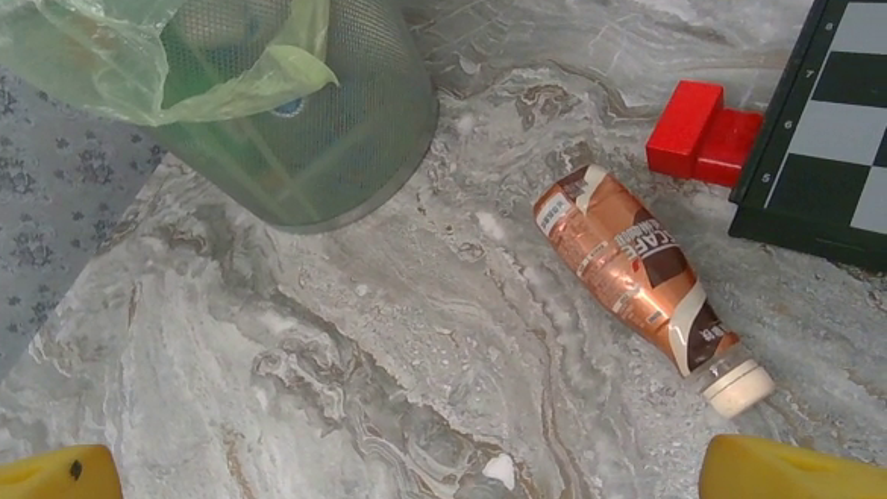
Would tapping the orange-brown bottle located at (619, 251) from the right move it closer to the middle of the image? Yes.
Which direction, left or right, would the orange-brown bottle located at (619, 251) travel in this view if relocated farther from the gripper on the same side? Right.
